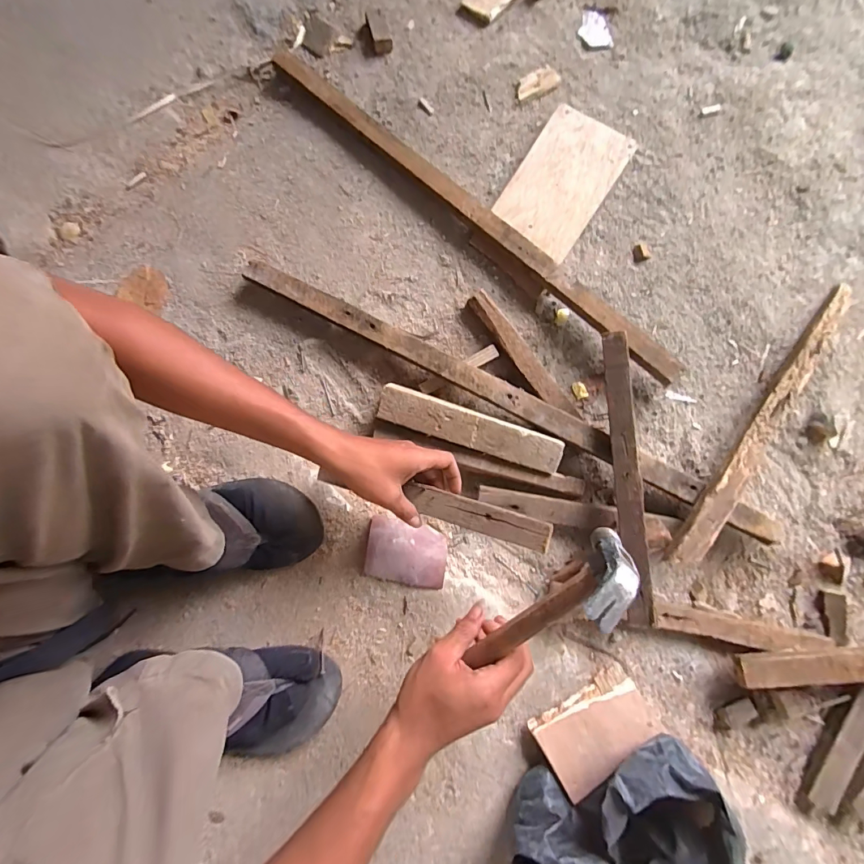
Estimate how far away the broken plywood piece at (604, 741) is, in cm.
47.5
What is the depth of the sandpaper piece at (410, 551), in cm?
52.3
